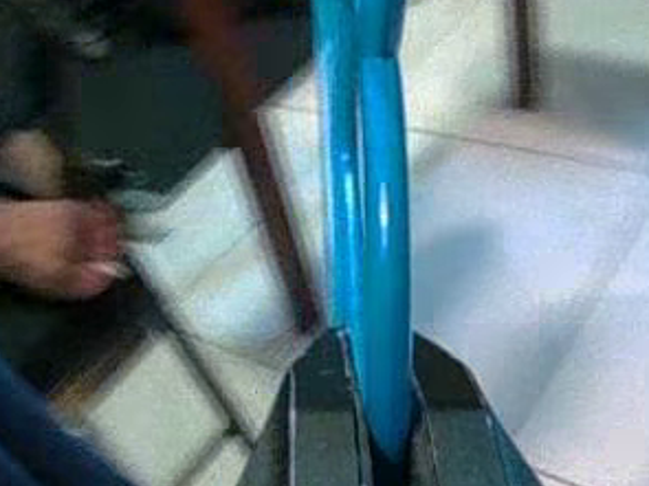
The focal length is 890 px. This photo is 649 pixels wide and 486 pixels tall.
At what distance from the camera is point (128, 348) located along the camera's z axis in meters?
0.841

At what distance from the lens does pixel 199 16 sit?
952 mm

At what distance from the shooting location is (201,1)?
0.943 m

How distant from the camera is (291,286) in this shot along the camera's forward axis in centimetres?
115.3

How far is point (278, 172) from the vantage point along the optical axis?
1067 millimetres

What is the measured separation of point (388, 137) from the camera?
0.303ft

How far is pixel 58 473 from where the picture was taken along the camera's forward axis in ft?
1.941

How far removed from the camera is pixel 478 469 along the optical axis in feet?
0.256
